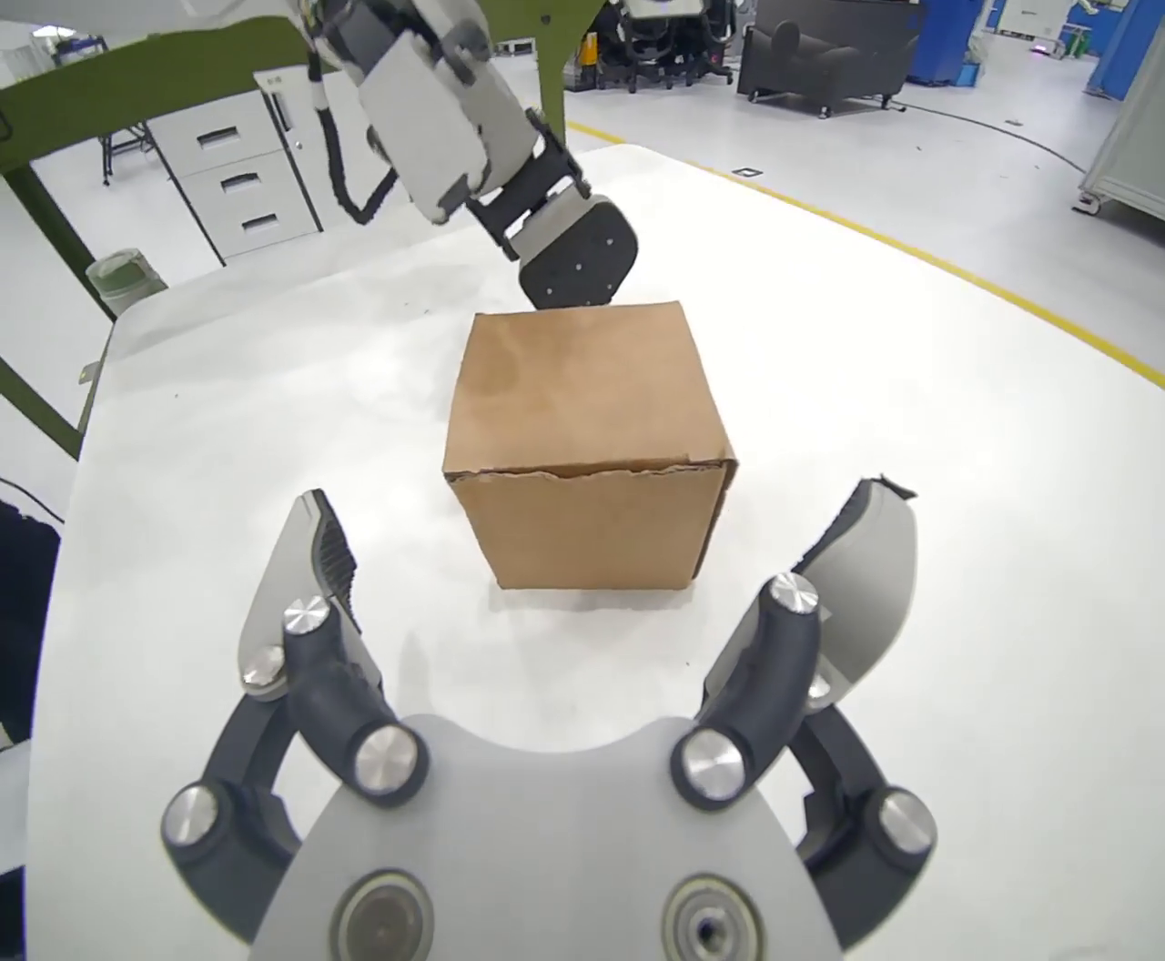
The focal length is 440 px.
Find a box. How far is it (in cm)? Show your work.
Location: (592, 465)
Edges: (445, 458), (728, 442)
Size in the image = sqrt((728 - 445)^2 + (458 - 442)^2) = 283 px
Physical size: about 8.2 cm
Distance from the camera = focal length * physical size / size in the image = 440 * 8.2 / 283 = 12.7 cm
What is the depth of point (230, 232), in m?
1.44
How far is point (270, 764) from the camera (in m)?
0.07
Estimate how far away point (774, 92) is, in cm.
320.3
